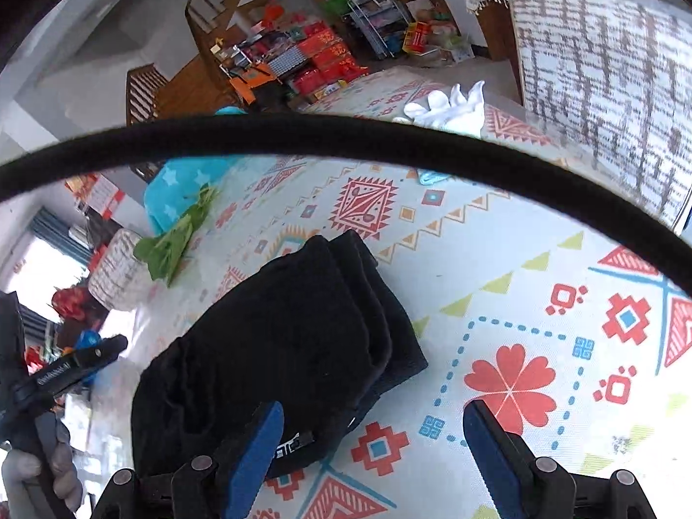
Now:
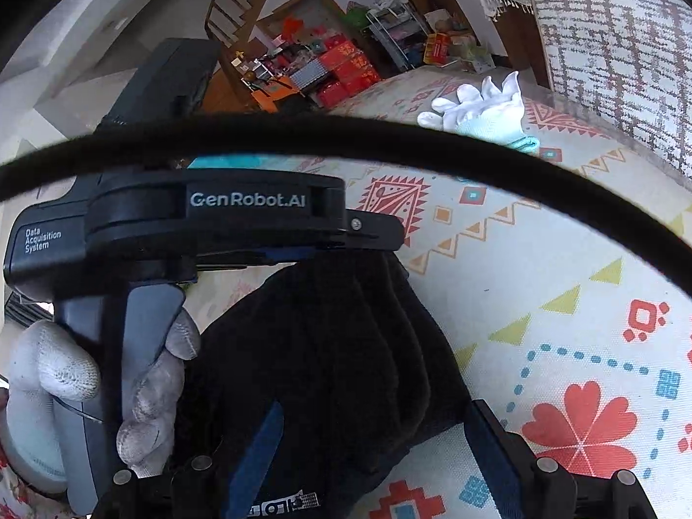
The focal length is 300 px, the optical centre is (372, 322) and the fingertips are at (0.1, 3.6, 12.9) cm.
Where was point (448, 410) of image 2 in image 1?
[407, 365]
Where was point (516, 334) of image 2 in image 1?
[460, 309]
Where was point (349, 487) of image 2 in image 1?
[334, 430]
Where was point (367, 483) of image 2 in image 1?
[348, 426]
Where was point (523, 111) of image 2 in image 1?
[483, 121]
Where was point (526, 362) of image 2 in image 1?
[467, 329]
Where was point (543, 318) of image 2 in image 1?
[482, 296]
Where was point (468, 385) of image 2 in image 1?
[422, 346]
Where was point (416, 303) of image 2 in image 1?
[383, 286]
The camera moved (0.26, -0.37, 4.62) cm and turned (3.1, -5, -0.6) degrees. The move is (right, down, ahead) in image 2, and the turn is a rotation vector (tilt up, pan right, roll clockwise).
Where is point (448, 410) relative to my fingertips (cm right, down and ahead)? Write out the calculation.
Match in image 1: (407, 365)
Lens distortion: too large to triangulate
Estimated depth: about 11.6 cm
Right of the camera: about 3.1 cm
Down from the camera: about 3.6 cm
From the fingertips = (right, down, depth) - fingertips = (3.1, 3.6, 11.6) - (0.1, 3.6, 12.9) = (3.0, 0.0, -1.3) cm
Is that point where the fingertips would close? maybe
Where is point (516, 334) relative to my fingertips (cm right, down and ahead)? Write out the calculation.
Match in image 1: (460, 309)
Lens distortion: too large to triangulate
Estimated depth: about 13.0 cm
Right of the camera: about 6.8 cm
Down from the camera: about 0.6 cm
From the fingertips = (right, down, depth) - fingertips = (6.8, 0.6, 13.0) - (0.1, 3.6, 12.9) = (6.7, -3.0, 0.1) cm
Is that point where the fingertips would close? no
